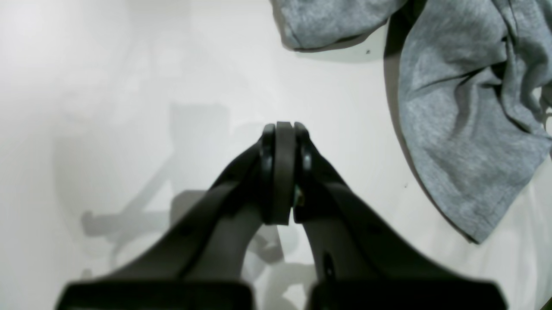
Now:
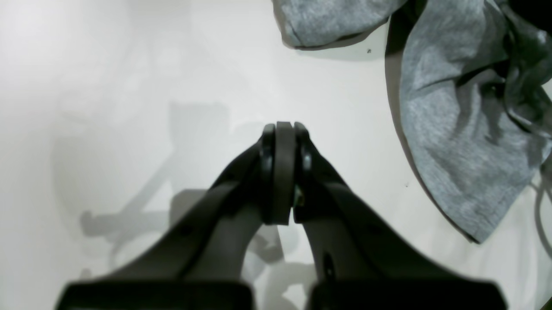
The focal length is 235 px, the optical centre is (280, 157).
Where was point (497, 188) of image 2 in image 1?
[495, 189]
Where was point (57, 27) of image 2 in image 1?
[58, 30]
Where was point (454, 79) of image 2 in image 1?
[452, 80]
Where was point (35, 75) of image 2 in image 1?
[36, 76]
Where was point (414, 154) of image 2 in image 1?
[413, 155]
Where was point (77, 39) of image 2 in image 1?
[78, 41]
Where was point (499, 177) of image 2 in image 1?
[498, 177]
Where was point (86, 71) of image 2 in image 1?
[87, 73]
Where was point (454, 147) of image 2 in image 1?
[452, 148]
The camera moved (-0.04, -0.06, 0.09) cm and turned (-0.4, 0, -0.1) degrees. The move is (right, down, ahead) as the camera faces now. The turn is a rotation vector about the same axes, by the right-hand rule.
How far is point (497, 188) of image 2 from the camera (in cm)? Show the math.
Same point in image 1: (495, 189)
Lens distortion: small
Corrected for the turn = (495, 189) rotated by (0.4, 0, 0.1) degrees = (495, 188)
Parallax in x = 495 - 497 = -2 px, too small to triangulate
Depth: about 20.7 cm
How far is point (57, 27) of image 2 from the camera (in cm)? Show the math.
Same point in image 1: (58, 30)
Lens distortion: too large to triangulate
Depth: about 14.5 cm
